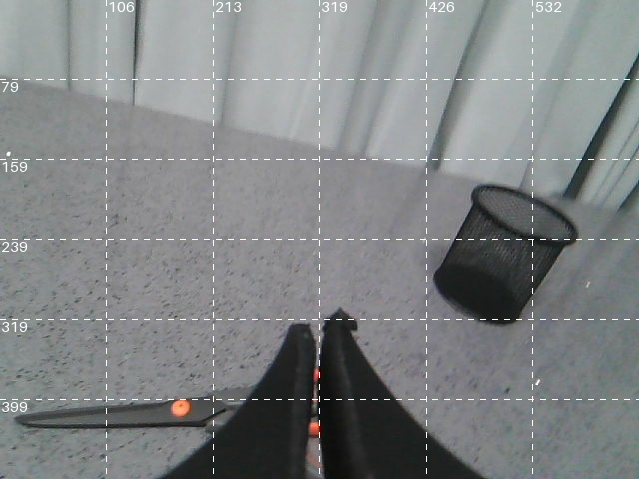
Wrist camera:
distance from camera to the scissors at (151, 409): 27.2 centimeters
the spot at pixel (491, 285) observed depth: 42.0 centimeters
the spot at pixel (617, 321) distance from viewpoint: 49.2 centimeters
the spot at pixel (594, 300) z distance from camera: 51.5 centimeters
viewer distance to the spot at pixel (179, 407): 27.3 centimeters
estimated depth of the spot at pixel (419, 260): 48.8 centimeters
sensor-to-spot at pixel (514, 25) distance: 60.8 centimeters
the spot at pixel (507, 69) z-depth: 63.5 centimeters
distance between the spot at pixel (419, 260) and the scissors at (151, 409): 29.5 centimeters
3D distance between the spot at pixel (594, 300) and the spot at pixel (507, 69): 30.3 centimeters
